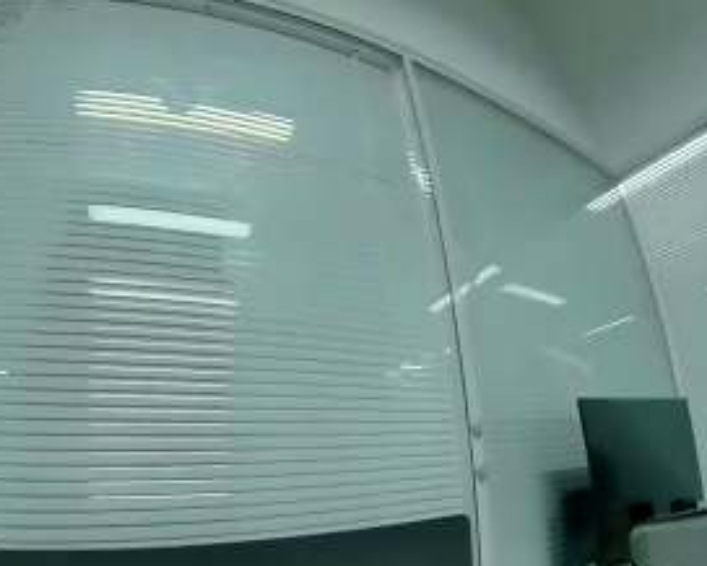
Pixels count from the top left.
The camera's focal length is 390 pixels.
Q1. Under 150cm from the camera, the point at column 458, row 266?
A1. yes

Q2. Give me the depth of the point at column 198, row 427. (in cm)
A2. 53cm

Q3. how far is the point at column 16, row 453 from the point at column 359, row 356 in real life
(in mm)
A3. 580mm

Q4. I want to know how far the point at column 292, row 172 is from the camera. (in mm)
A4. 843mm

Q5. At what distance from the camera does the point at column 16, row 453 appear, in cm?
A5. 39cm

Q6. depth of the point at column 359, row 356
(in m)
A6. 0.71m

